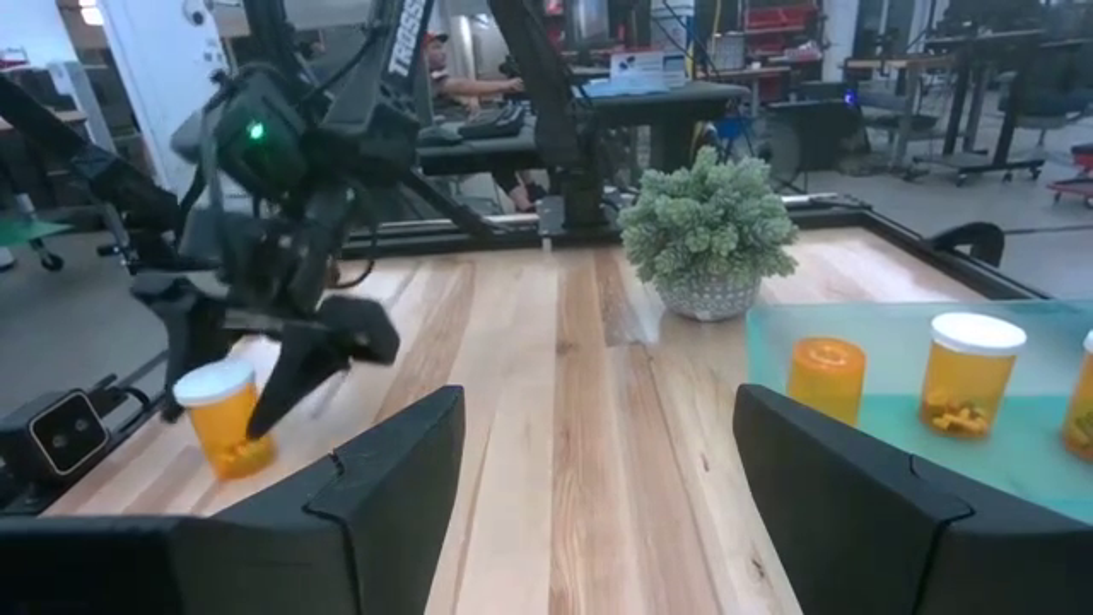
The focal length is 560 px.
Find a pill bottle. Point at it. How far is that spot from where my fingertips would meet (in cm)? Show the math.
Where the fingertips would meet: at (600, 405), depth ≈ 10.9 cm
Pill bottle: at (977, 344), depth ≈ 31.8 cm
Ahead = object depth - fingertip depth = 31.8 - 10.9 = 20.9 cm
Right of the fingertips ≈ 23.8 cm
Down from the fingertips ≈ 0.1 cm
Straight-line distance = sqrt(ahead^2 + right^2 + down^2) = sqrt(20.9^2 + 23.8^2 + 0.1^2) = 31.7 cm
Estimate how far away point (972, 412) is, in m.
0.338
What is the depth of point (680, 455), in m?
0.352
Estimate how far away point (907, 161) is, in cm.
366.9
